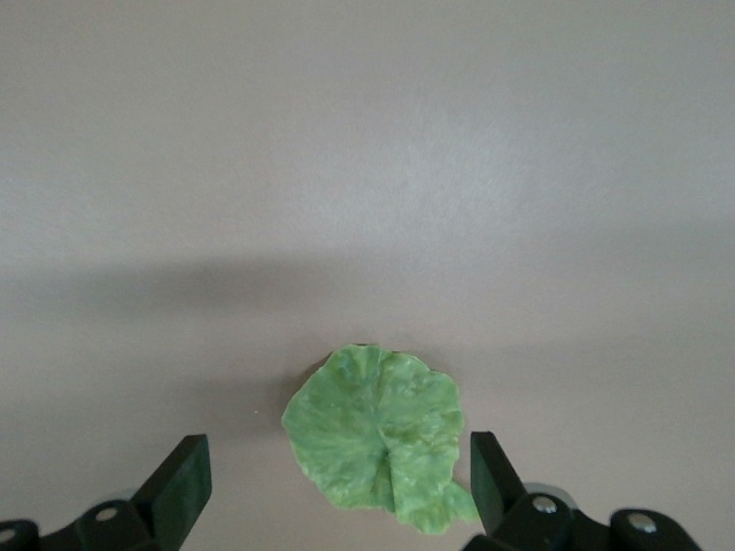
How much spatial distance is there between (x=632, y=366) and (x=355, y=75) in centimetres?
25.4

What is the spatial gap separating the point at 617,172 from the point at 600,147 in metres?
0.019

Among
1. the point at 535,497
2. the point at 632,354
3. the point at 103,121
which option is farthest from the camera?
the point at 632,354

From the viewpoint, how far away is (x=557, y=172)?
272 mm

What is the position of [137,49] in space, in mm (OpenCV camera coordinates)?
(-130, -127, 245)

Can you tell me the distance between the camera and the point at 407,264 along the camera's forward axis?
27.0 cm

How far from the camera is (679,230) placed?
0.282m

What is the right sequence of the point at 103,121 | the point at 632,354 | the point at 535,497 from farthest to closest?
the point at 632,354
the point at 103,121
the point at 535,497

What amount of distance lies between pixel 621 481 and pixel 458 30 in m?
0.309

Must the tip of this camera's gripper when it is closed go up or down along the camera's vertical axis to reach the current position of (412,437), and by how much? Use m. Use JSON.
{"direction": "down", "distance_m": 0.039}

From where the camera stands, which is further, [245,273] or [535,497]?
[245,273]

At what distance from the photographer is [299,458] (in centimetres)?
27.3

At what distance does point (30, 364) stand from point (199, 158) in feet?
0.513

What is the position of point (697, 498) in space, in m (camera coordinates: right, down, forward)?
(0.225, 0.152, 0.303)

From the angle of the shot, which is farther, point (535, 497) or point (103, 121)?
point (103, 121)

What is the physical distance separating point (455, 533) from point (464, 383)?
0.103 m

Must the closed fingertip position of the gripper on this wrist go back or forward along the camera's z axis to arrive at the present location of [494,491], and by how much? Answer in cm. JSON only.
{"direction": "back", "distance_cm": 4.6}

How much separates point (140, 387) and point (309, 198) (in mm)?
152

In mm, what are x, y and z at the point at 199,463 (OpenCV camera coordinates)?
(-54, 59, 141)

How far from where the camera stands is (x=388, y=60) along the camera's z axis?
257 millimetres

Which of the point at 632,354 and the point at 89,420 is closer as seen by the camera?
the point at 89,420

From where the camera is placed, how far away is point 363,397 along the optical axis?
0.883 ft

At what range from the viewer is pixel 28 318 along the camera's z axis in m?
0.255

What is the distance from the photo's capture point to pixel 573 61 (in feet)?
0.872

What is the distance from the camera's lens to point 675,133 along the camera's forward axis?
276mm

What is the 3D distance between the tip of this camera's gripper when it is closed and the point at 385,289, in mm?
121

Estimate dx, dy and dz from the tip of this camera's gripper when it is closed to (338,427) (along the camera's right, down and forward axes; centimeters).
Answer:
(-0.9, 3.2, 10.6)
